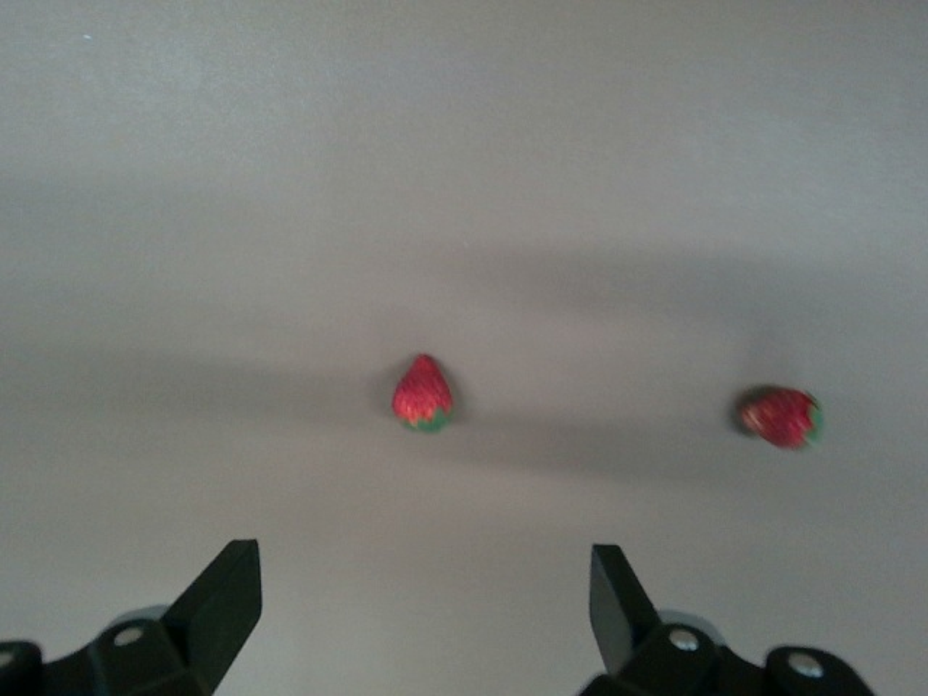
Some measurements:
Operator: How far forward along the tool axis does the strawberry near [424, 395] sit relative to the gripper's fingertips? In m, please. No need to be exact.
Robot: 0.12
